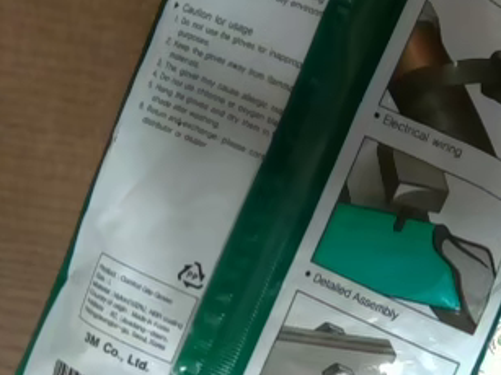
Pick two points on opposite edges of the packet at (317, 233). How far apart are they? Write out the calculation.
Physical span ≈ 12.7 cm
Edge pixels: (113, 136), (495, 318)
Span in the image = √((495 − 113)² + (318 − 136)²) = 423 px
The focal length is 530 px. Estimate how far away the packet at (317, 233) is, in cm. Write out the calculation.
Depth = focal length × physical span / span in the image = 530 × 12.7 / 423 = 15.9 cm
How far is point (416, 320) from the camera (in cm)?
14.9
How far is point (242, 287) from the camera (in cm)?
15.4
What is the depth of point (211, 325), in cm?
15.7
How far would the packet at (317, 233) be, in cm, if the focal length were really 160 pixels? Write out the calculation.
Depth = focal length × physical span / span in the image = 160 × 12.7 / 423 = 4.8 cm
